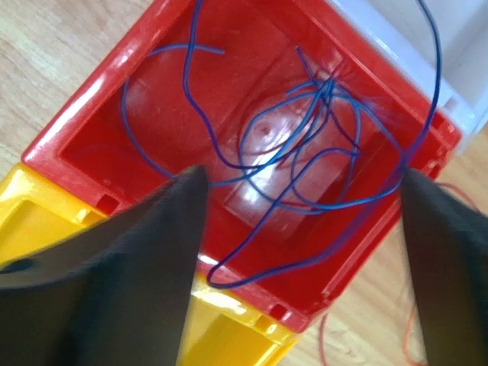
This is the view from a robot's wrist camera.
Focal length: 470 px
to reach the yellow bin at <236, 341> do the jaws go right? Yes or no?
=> no
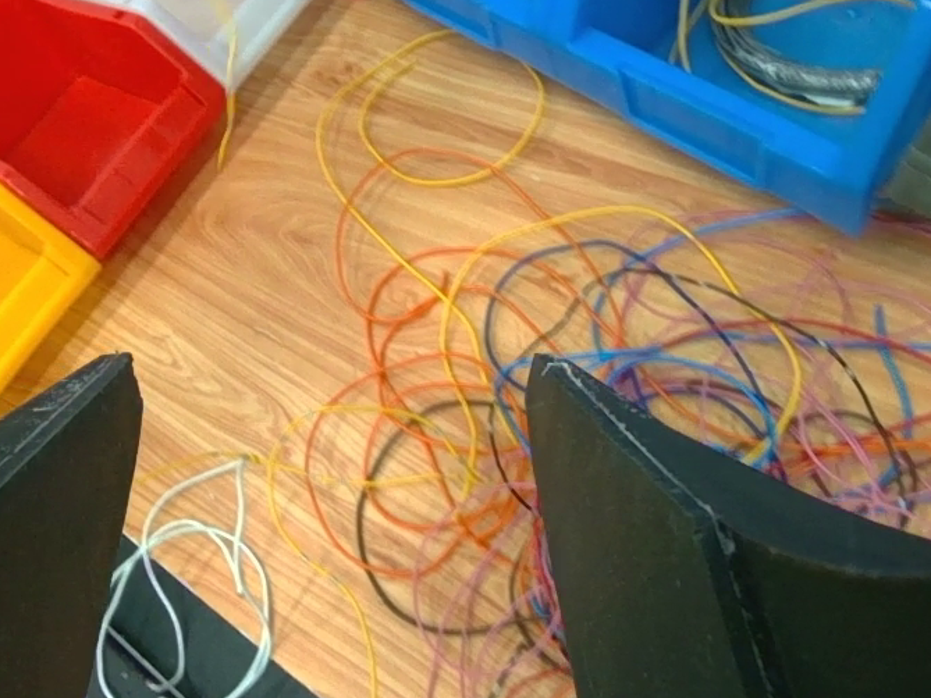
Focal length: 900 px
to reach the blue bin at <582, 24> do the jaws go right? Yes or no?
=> yes
